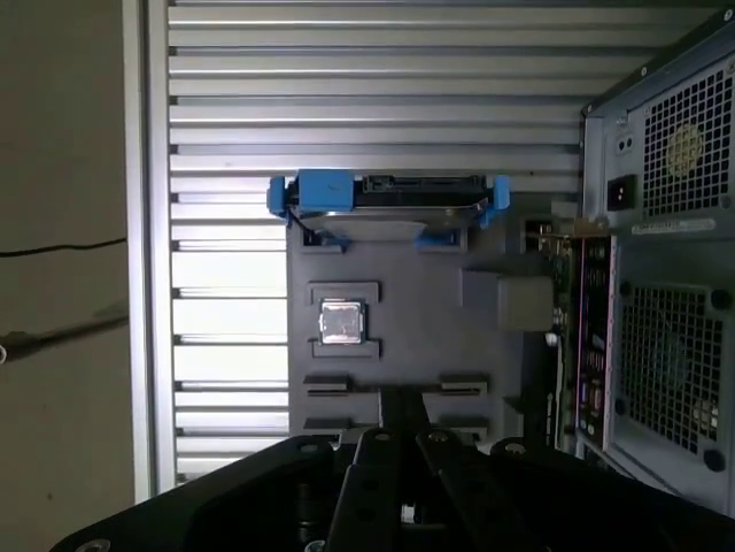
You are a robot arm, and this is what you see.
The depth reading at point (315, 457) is 10.9 cm.
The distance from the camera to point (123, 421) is 119.7 cm.
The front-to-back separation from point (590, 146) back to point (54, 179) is 80.6 cm.
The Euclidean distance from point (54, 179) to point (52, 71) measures 27.7 cm.
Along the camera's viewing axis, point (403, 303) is 37.0 cm out.
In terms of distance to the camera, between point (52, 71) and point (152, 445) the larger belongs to point (52, 71).
